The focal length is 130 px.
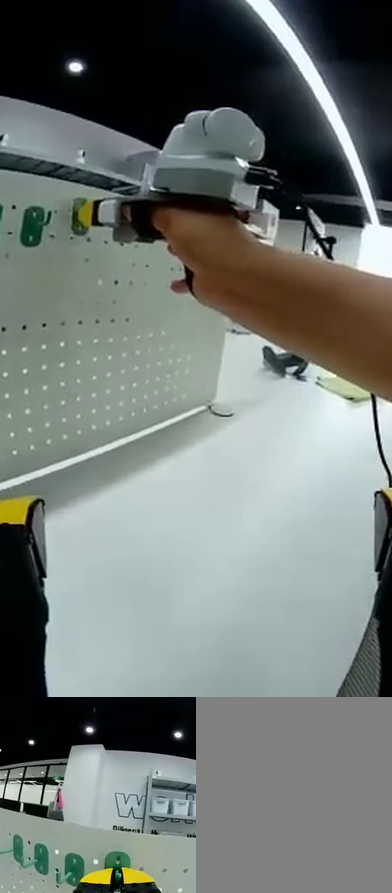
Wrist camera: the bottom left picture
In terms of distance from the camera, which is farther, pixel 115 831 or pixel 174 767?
pixel 174 767

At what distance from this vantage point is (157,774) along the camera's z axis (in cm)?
189.6

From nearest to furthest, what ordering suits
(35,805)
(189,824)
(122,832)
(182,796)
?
(122,832)
(189,824)
(182,796)
(35,805)

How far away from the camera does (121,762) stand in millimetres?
2728

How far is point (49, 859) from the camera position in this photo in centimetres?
15.3

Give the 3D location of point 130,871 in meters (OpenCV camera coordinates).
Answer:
(0.027, 0.065, 0.099)

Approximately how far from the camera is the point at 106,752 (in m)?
2.872

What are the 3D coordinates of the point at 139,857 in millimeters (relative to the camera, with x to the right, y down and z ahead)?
(42, 65, 124)

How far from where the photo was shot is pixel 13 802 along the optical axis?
239.1 centimetres

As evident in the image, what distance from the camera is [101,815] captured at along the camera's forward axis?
2.614 metres

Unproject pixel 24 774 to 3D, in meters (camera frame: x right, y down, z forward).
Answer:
(-2.493, -0.744, 4.050)

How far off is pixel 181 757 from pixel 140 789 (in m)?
1.212

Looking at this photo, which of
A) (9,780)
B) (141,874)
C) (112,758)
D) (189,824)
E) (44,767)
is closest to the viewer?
(141,874)

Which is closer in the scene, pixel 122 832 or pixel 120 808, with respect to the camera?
pixel 122 832

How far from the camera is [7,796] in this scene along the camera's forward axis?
13.520 feet

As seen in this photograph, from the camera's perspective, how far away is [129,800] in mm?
2524

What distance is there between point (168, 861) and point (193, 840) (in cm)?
3.6

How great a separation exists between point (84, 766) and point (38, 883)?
2595 millimetres

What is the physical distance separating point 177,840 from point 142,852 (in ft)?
0.130

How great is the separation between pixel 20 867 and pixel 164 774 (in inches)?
107.85

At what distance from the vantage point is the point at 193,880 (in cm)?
9.9

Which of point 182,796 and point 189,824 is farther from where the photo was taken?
point 182,796

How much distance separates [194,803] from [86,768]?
6.685 ft
